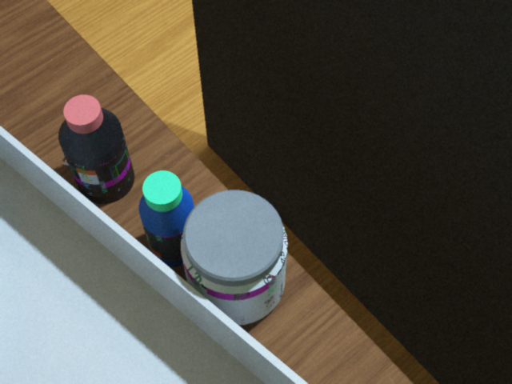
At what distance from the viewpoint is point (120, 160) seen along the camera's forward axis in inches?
27.19

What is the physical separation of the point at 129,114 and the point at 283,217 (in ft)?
2.272

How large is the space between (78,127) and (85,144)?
19 mm

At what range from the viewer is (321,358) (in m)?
0.663

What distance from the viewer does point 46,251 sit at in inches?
27.87

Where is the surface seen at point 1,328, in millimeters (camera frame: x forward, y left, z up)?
(674, 217, -116)

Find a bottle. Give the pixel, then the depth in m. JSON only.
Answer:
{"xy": [96, 150], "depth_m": 0.661}

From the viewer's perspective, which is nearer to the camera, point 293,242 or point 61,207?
point 61,207

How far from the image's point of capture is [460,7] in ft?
2.339

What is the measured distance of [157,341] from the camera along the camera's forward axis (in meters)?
0.668

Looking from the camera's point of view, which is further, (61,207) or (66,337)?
(61,207)

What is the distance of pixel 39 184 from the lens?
717mm

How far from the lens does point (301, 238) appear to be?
143.5cm

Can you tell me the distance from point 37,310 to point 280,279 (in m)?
0.215

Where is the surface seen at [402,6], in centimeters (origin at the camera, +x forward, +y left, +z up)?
(78.0, -14.4, 18.4)

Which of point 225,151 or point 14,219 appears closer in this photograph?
point 14,219

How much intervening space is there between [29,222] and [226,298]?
21.9 centimetres

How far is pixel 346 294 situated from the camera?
1394mm
